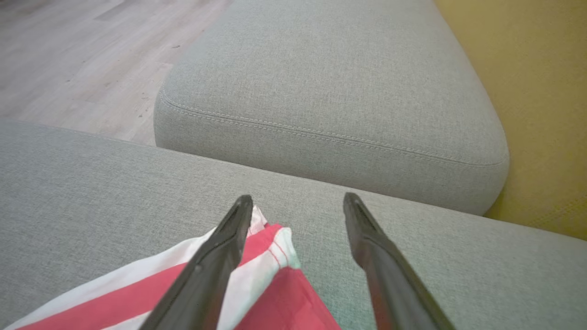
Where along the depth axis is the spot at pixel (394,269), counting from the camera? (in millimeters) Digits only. 69
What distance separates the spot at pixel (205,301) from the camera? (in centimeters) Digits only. 6.1
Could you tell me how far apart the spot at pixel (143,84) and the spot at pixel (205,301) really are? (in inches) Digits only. 43.2
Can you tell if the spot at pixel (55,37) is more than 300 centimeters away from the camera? No
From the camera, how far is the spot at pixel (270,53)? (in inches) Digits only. 13.9
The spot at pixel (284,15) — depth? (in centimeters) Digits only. 43.3
